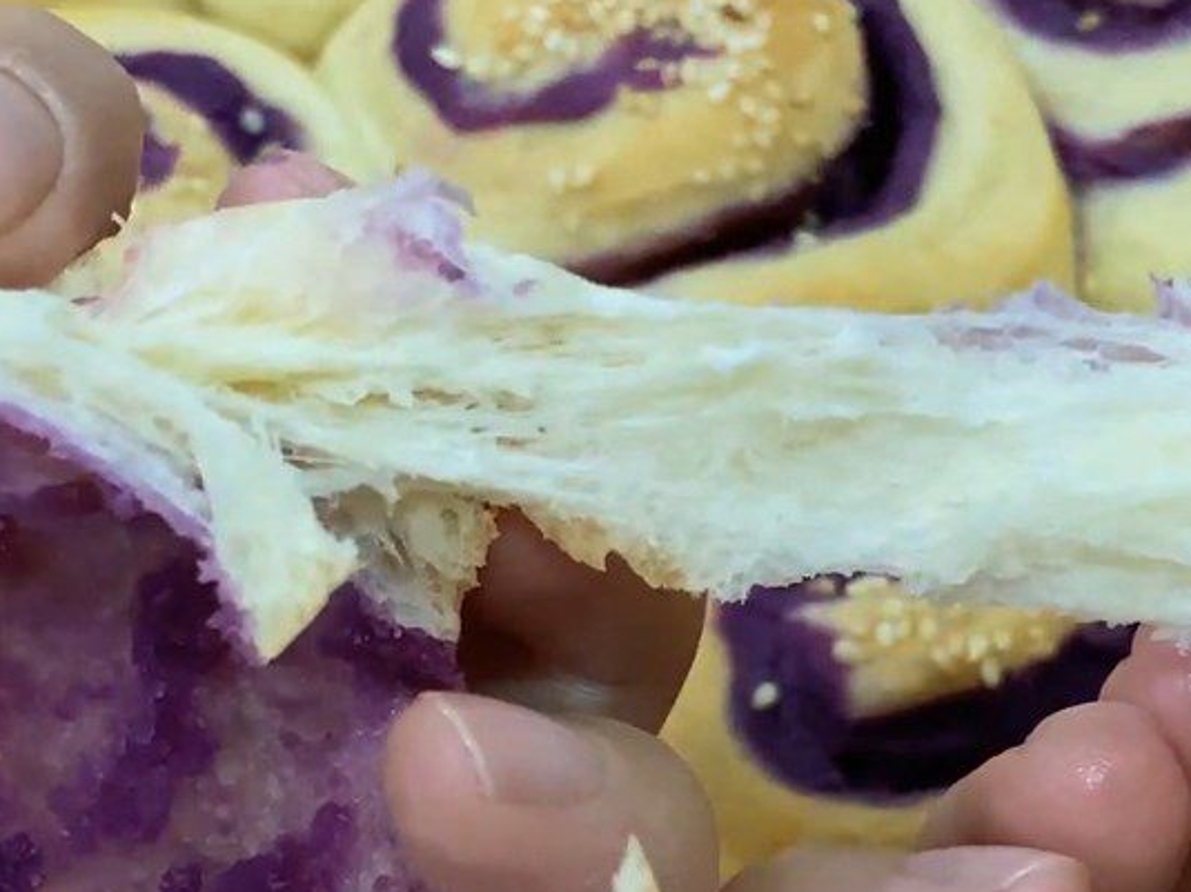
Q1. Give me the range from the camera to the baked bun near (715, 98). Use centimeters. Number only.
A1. 28.8

